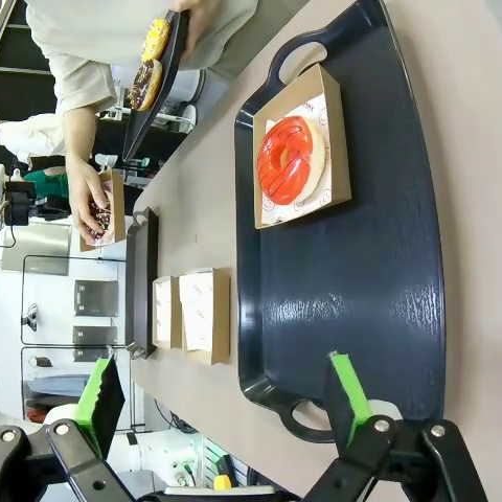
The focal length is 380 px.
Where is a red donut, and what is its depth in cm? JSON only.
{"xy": [290, 166], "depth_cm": 36.2}
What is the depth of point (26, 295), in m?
3.81
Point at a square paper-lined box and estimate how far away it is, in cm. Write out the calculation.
Position in the image: (166, 311)
Opposite edges: (166, 276), (166, 347)
Size in the image = 347 − 276 = 71 px
True size ≈ 14.6 cm
Depth = focal length × true size ÷ size in the image = 380 × 14.6 ÷ 71 = 78.1 cm
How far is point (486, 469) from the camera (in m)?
0.18
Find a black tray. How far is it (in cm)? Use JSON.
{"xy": [345, 277], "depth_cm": 33.0}
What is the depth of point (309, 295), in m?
0.38
